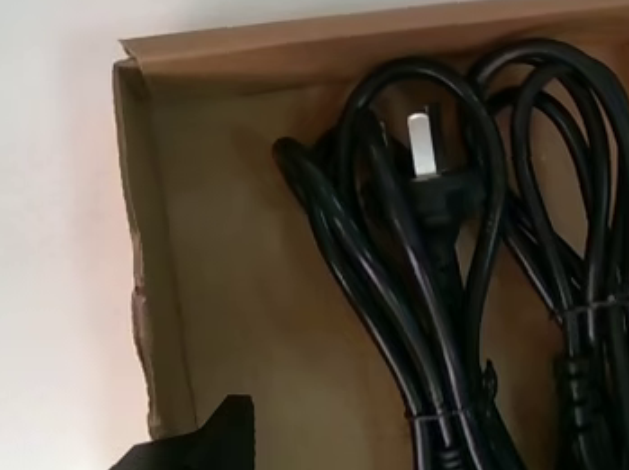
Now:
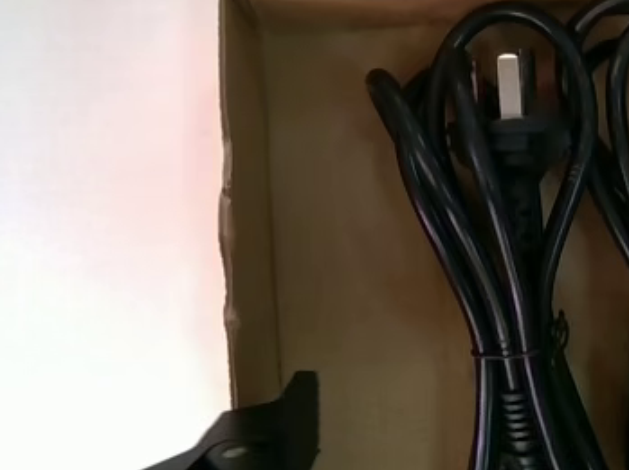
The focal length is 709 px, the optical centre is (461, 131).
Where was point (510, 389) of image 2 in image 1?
[447, 447]
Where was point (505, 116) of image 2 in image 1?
[421, 176]
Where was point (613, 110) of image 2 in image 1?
[519, 158]
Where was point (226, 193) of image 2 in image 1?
[139, 291]
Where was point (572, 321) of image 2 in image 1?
[495, 365]
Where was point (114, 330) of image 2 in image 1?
[3, 451]
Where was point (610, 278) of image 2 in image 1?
[526, 317]
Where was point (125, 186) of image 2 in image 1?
[3, 287]
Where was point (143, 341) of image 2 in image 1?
[39, 457]
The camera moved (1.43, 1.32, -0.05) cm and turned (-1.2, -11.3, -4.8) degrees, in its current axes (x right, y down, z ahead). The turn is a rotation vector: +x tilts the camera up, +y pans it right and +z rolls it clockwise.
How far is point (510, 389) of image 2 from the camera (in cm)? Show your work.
In image 1: (447, 447)
Lens distortion: small
Without the rotation = (447, 447) rotated by (1.2, 11.3, 4.8) degrees = (561, 437)
Shift in x = 561 − 510 = 51 px
Pixels from centre = 561 − 461 = 100 px
Depth = (focal length × move right − pixels from centre × move ahead) / shift = (709 × 1.43 − 100 × (-0.05)) / 51 = (1013.87 − (-5)) / 51 = 1018.87 / 51 = 20.0 cm
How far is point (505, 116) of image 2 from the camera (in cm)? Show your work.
In image 1: (421, 176)
Lens distortion: small
Without the rotation = (421, 176) rotated by (1.2, 11.3, 4.8) degrees = (558, 164)
Shift in x = 558 − 505 = 53 px
Pixels from centre = 558 − 461 = 97 px
Depth = (focal length × move right − pixels from centre × move ahead) / shift = (709 × 1.43 − 97 × (-0.05)) / 53 = (1013.87 − (-4.85)) / 53 = 1018.72 / 53 = 19.2 cm
